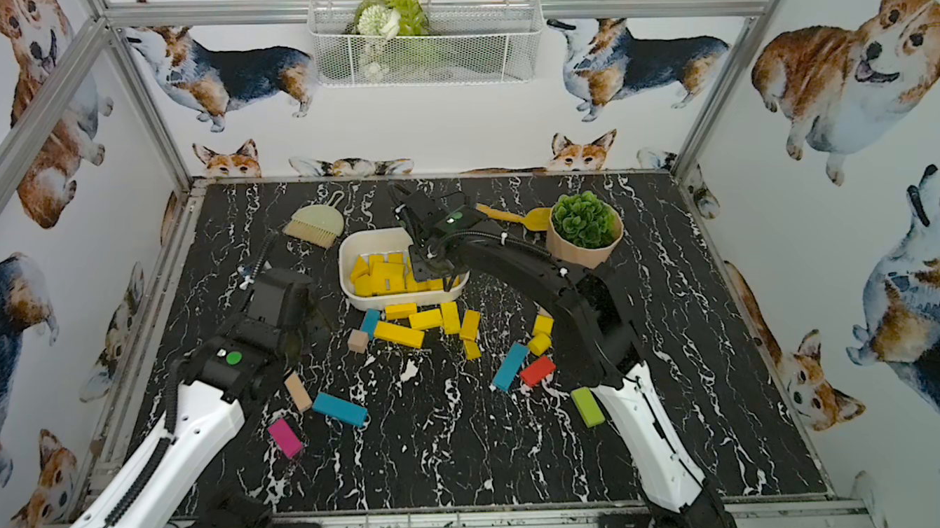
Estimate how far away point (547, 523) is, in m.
0.79
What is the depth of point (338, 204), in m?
1.19
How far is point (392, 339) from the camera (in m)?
0.97
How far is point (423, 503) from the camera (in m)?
0.80
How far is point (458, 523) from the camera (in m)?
0.79
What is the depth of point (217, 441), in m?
0.50
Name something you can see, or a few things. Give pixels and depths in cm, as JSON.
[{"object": "teal slanted block", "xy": [509, 365], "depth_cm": 92.9}, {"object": "red block", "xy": [535, 373], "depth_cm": 92.7}, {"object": "magenta block", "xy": [280, 431], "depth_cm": 86.1}, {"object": "teal long block", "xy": [344, 410], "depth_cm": 88.0}]
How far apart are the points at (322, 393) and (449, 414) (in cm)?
22.1
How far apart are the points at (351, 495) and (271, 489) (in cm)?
12.5
